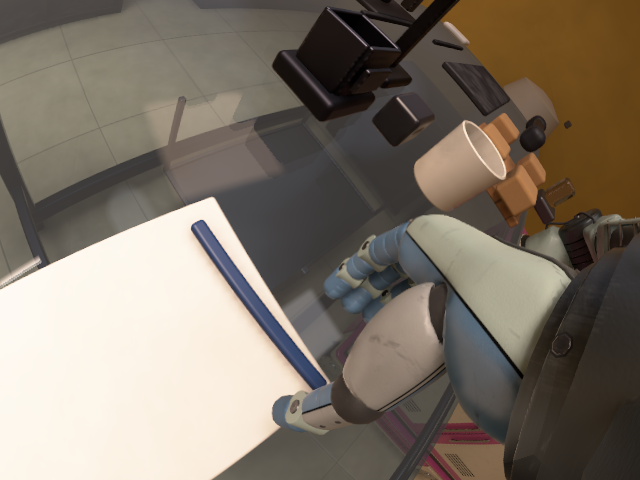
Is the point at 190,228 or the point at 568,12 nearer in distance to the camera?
the point at 190,228

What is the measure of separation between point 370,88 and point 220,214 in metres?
0.222

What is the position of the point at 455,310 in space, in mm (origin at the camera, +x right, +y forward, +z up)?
(29, 64, -15)

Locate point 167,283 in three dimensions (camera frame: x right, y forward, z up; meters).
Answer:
(-0.094, 0.179, -0.027)

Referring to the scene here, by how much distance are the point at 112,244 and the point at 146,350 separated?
6.9 cm

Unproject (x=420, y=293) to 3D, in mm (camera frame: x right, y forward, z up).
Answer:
(25, 76, -13)

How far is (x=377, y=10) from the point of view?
2.028 ft

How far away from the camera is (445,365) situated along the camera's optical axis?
0.220 feet

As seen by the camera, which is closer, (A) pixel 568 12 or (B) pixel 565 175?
(A) pixel 568 12

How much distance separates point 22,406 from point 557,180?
268.5 cm

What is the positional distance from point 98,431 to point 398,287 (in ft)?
0.614

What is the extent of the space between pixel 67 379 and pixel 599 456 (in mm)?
206

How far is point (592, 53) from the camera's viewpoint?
128.4 cm

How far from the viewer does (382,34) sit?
11.91 inches

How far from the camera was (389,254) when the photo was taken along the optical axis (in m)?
0.133

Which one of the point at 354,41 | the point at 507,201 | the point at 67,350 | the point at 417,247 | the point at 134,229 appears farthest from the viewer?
the point at 507,201

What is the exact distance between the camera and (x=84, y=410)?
0.122m

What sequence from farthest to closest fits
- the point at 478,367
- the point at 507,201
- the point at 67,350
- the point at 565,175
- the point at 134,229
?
1. the point at 565,175
2. the point at 507,201
3. the point at 134,229
4. the point at 67,350
5. the point at 478,367

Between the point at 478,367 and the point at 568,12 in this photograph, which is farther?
the point at 568,12

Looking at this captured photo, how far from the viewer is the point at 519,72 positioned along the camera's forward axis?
5.629 ft

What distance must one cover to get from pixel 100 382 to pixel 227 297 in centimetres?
9.7

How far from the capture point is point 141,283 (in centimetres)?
17.0

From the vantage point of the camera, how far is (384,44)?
30.7 cm
